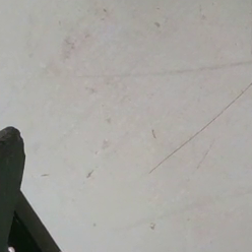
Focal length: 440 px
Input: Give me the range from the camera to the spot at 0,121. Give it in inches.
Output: 14.1
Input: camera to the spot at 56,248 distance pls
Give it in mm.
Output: 346
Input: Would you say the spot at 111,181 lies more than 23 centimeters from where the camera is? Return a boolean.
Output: true
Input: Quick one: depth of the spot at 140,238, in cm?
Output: 31.1
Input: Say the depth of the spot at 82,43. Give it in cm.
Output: 32.6
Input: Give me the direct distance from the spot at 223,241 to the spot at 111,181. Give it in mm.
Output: 87
